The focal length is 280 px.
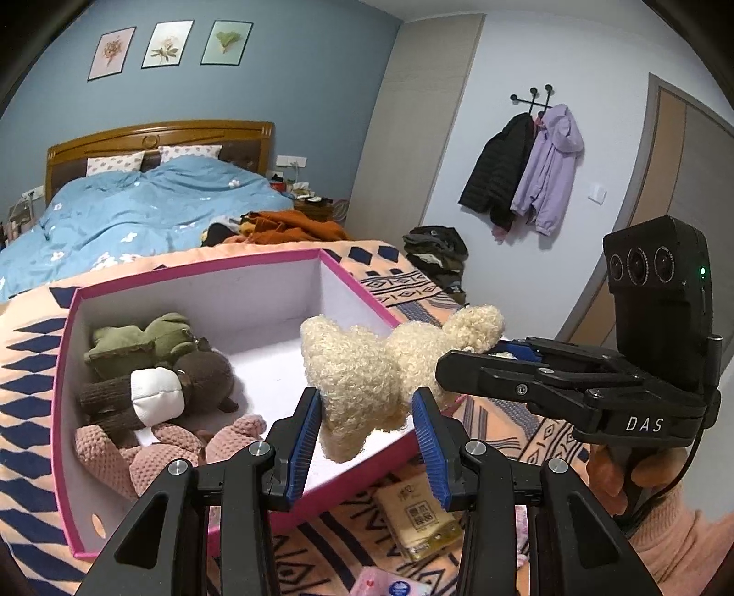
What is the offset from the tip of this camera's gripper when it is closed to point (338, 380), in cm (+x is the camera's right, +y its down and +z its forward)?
(-1.3, -1.1, -1.5)

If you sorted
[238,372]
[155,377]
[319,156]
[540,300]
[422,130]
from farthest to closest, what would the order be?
[319,156] → [422,130] → [540,300] → [238,372] → [155,377]

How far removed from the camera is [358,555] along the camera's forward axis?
0.561 ft

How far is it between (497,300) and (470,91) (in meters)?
1.362

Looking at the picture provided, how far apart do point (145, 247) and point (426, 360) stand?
788 millimetres

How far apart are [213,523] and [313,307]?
29.6cm

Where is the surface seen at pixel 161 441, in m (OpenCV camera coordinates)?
(-0.157, 0.089, 0.157)

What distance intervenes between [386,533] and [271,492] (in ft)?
0.626

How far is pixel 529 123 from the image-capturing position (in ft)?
3.340

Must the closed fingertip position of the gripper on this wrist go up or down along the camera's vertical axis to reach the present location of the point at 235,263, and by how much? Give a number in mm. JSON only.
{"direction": "up", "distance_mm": 97}

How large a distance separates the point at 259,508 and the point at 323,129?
2412mm

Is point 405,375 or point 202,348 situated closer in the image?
point 405,375

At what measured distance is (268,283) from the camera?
30.9cm

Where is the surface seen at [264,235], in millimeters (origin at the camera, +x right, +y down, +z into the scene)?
(-245, -205, 608)

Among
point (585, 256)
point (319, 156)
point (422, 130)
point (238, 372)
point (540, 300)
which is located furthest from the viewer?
point (319, 156)

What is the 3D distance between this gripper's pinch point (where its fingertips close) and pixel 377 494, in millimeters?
131

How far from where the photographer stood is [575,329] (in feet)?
3.818

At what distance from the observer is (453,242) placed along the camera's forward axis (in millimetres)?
1515

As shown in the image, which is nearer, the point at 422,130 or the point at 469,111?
the point at 469,111

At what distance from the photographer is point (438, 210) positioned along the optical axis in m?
1.708

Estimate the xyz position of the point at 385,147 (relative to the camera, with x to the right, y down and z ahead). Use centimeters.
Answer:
(12.9, -139.0, 192.0)

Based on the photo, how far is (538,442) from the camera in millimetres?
308

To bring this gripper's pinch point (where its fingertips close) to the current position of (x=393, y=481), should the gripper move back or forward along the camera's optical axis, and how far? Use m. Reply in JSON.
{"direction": "forward", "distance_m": 0.104}

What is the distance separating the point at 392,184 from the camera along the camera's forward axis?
1.959m

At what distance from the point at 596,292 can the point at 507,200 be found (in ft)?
2.091

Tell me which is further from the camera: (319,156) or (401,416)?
(319,156)

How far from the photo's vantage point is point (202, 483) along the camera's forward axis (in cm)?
6.2
